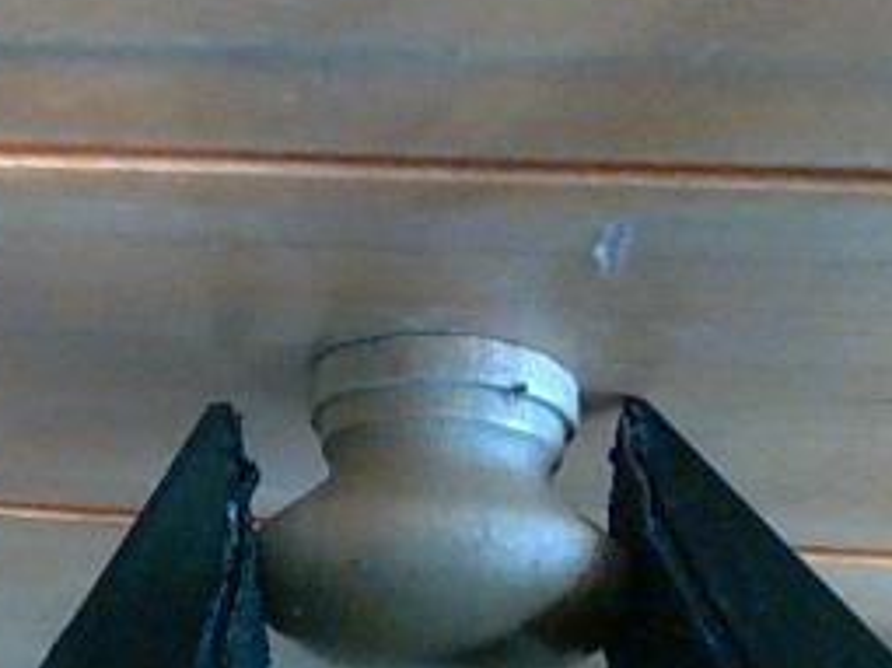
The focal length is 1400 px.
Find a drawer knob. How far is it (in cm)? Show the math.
Position in the image: (442, 512)
Endpoints: (278, 510), (575, 510)
Apparent size = 575 - 278 = 297 px
True size ≈ 1.9 cm
Depth = focal length * true size / apparent size = 1400 * 1.9 / 297 = 9.0 cm
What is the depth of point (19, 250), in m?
0.08
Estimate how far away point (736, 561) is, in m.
0.08
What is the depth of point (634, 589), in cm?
8.2
